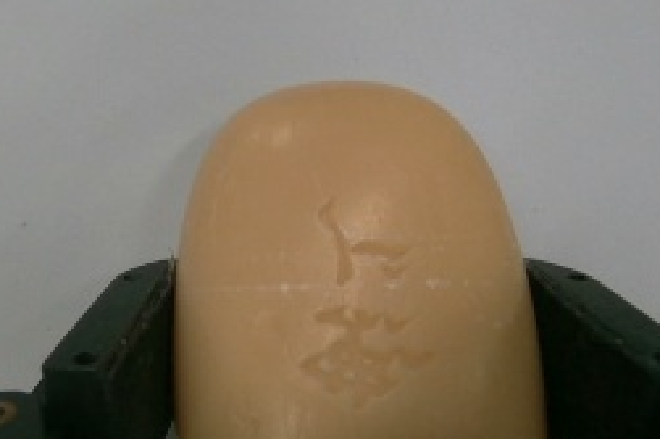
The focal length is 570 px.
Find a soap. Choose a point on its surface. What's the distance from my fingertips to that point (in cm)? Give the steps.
Where the fingertips would meet: at (338, 306), depth ≈ 11.4 cm
Soap: at (361, 395), depth ≈ 6.8 cm
Ahead = object depth - fingertip depth = 6.8 - 11.4 = -4.6 cm
Right of the fingertips ≈ -0.1 cm
Down from the fingertips ≈ 0.8 cm
Total distance = √(ahead² + right² + down²) = √((-4.6)² + (-0.1)² + 0.8²) = 4.7 cm
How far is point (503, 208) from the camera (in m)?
0.09
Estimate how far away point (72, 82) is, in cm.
12.8
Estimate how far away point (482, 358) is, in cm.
7.2
